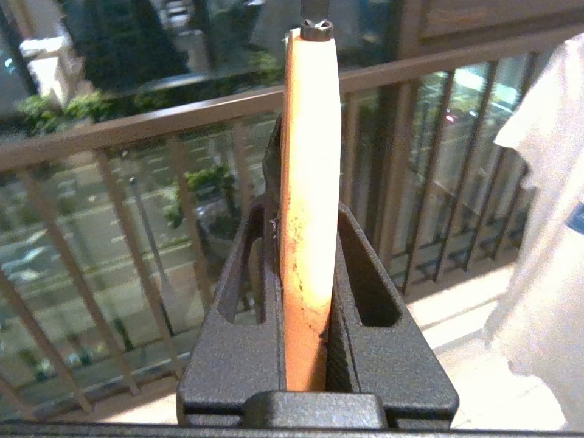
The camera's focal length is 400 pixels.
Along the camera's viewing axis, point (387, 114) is 0.917m out.
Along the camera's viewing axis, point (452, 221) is 1.235m out.
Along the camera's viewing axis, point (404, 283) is 1.307m out.
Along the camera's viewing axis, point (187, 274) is 0.906m out.
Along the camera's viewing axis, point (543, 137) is 0.694m out.
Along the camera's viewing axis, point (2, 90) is 0.610m out.
